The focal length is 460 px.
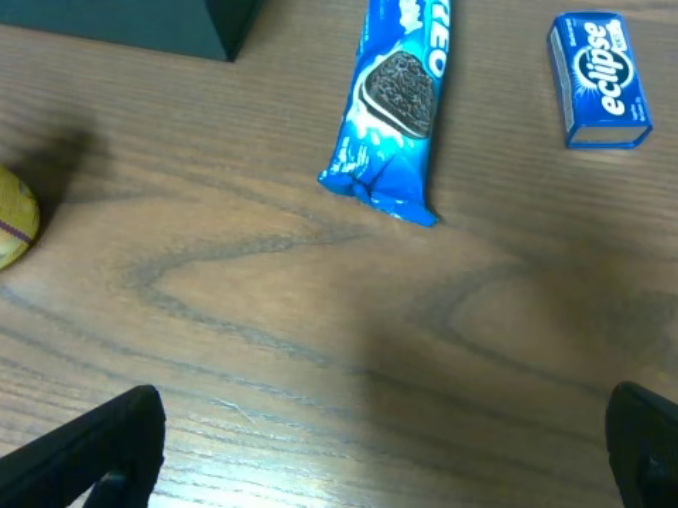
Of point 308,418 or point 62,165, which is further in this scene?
point 62,165

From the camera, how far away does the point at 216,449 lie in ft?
0.639

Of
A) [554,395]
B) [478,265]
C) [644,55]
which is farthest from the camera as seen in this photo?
[644,55]

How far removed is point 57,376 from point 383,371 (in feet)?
0.473

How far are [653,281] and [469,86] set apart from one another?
0.461 ft

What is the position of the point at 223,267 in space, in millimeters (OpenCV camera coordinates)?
(-54, 6, 225)

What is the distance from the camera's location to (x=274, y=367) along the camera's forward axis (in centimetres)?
20.5

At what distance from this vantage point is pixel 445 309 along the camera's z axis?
20.7cm

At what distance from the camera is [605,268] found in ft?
0.680

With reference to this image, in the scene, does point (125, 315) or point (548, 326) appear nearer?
point (548, 326)

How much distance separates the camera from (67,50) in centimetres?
28.8

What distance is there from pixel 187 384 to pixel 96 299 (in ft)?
0.204

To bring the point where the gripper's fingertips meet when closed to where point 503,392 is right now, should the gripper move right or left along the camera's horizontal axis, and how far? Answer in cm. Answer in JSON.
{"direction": "right", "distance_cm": 6.3}

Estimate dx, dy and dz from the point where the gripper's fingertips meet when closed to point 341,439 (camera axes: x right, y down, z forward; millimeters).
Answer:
(-7, 43, 97)

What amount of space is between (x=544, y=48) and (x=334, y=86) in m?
0.127

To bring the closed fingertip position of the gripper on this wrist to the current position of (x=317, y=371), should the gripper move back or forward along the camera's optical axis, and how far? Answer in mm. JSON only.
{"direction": "forward", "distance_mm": 108}

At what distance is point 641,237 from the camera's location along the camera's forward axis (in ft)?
0.693

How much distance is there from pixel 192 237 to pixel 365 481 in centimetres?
13.8

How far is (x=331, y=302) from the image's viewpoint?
0.702ft

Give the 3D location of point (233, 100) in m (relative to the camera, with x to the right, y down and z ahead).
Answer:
(-0.059, -0.086, 0.263)

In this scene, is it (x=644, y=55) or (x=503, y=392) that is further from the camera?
(x=644, y=55)

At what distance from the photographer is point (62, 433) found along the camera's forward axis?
0.255ft

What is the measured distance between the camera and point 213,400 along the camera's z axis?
203mm

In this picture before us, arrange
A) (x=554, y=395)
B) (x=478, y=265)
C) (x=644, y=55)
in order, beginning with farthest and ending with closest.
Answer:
(x=644, y=55)
(x=478, y=265)
(x=554, y=395)

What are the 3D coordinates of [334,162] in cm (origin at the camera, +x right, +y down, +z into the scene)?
(-0.2, -3.9, 19.9)

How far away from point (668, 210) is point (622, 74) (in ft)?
0.244

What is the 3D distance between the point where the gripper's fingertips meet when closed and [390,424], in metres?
0.105
